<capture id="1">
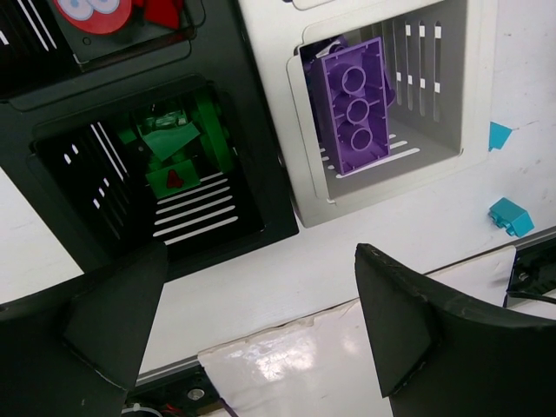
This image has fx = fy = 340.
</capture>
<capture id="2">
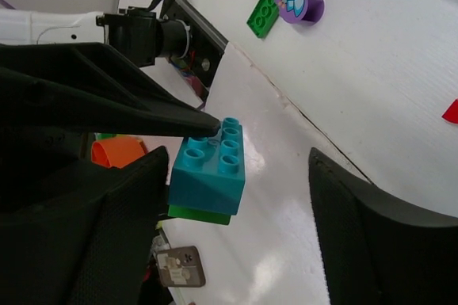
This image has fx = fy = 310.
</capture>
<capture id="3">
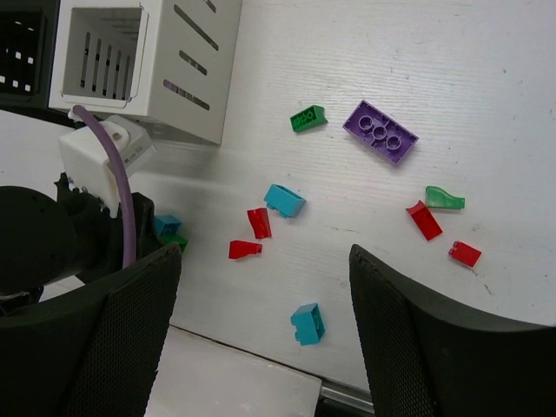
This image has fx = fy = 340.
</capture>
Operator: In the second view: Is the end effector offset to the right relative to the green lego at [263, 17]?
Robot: no
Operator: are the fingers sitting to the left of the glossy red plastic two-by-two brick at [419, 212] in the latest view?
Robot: yes
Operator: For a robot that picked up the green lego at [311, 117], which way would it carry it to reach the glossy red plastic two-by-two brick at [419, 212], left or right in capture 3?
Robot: right
